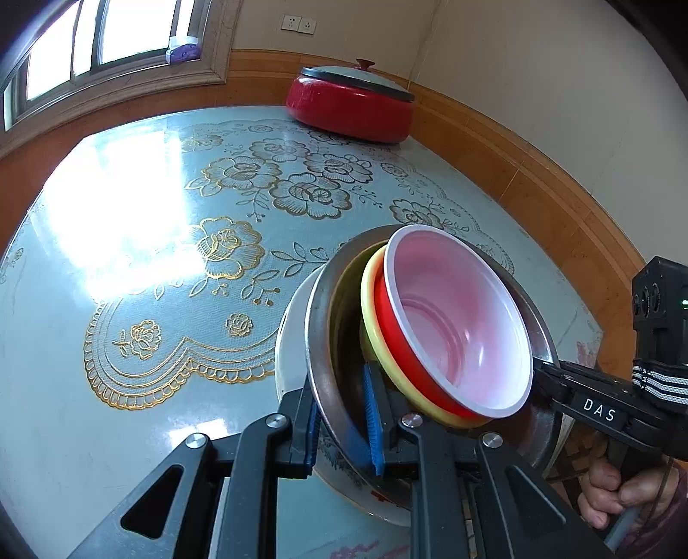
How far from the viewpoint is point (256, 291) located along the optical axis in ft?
0.69

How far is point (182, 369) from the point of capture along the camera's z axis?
0.15 meters

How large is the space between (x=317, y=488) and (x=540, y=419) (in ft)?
0.49

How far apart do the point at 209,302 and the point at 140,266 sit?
0.09 metres

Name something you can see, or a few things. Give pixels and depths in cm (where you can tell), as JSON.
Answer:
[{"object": "white patterned plate", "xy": [285, 336], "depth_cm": 13.9}, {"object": "red lidded electric pot", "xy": [351, 102], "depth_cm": 44.4}, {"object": "table", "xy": [128, 280], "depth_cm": 17.9}, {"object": "window", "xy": [107, 38]}, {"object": "yellow bowl", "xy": [371, 318], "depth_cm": 11.1}, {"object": "steel basin", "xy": [320, 344], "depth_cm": 11.0}]

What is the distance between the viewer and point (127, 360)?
0.466 ft

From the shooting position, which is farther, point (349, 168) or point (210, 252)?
point (349, 168)

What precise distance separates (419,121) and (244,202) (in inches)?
62.25

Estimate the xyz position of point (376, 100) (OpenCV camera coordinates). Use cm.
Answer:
(7.5, -43.1, 44.8)

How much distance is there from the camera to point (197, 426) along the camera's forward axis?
0.14m

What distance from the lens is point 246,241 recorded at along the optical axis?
0.796ft

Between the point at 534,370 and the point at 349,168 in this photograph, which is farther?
the point at 349,168

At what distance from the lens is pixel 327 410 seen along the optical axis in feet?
0.30

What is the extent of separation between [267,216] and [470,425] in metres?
0.27

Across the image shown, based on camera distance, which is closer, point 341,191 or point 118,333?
point 118,333

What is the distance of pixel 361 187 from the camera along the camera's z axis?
1.218 ft

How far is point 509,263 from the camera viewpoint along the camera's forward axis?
367 mm

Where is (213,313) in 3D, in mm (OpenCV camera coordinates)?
(-101, 11, 188)
